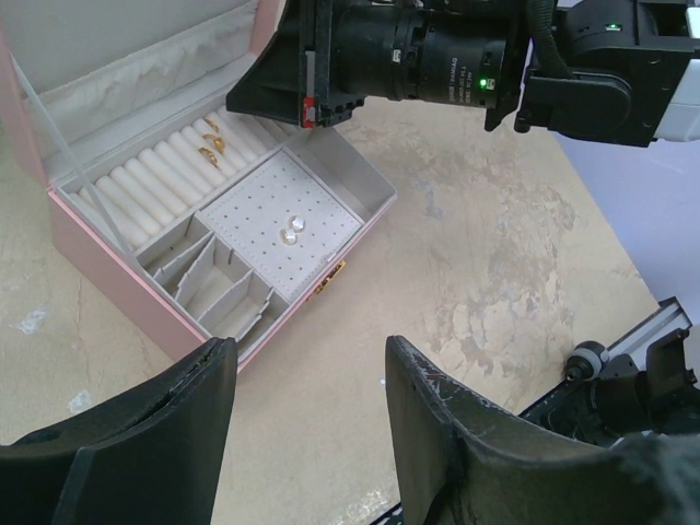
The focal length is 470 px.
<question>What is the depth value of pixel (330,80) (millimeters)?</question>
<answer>That's 303 mm.</answer>
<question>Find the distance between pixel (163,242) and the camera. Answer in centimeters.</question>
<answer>I'd say 32.2 cm.</answer>
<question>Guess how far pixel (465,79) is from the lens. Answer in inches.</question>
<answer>Somewhere near 11.0 in.</answer>
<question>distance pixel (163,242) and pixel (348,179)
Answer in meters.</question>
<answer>That's roughly 0.197 m.</answer>
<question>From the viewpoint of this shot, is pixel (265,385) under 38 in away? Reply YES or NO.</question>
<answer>YES</answer>
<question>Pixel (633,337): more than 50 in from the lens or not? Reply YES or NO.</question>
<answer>NO</answer>
